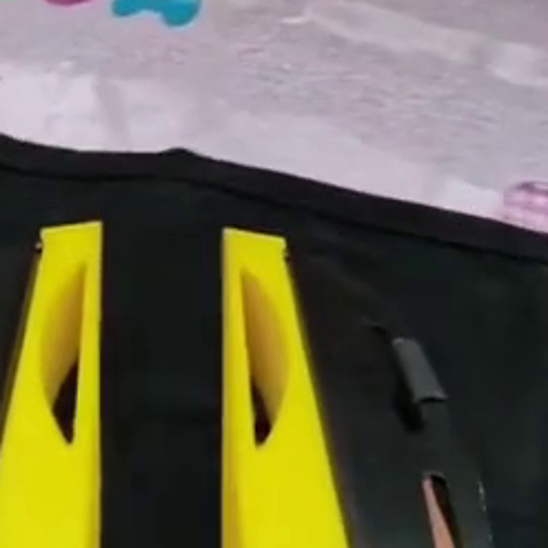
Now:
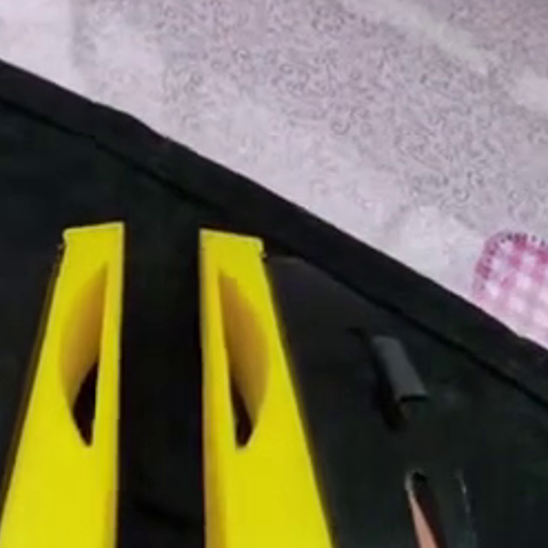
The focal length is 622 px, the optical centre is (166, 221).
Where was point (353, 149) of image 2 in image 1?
[378, 151]
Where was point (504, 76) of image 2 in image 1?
[486, 54]
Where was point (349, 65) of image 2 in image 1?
[357, 83]
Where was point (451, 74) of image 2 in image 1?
[441, 67]
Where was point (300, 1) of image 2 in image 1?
[304, 40]
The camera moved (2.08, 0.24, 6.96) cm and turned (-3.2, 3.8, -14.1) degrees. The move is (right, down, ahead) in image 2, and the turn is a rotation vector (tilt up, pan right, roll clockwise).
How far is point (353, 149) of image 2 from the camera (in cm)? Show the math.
Match in image 1: (378, 151)
Lens distortion: too large to triangulate
Estimated depth ≈ 28.3 cm
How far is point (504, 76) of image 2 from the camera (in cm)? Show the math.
Match in image 1: (486, 54)
Lens distortion: too large to triangulate
Estimated depth ≈ 31.6 cm
